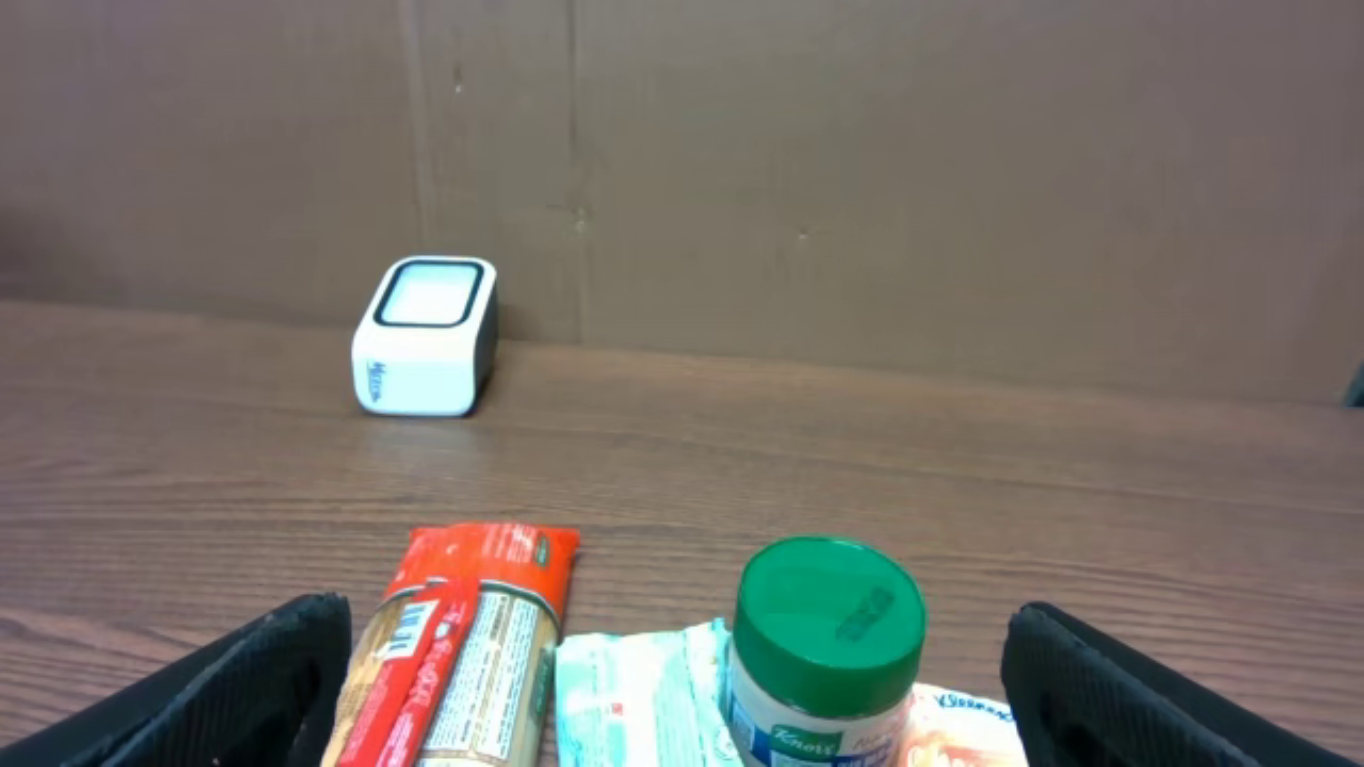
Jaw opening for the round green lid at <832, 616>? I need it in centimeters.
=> 6 centimeters
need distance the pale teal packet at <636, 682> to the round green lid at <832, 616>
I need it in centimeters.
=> 9 centimeters
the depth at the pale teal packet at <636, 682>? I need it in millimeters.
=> 277 millimeters
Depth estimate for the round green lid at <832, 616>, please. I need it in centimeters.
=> 23 centimeters
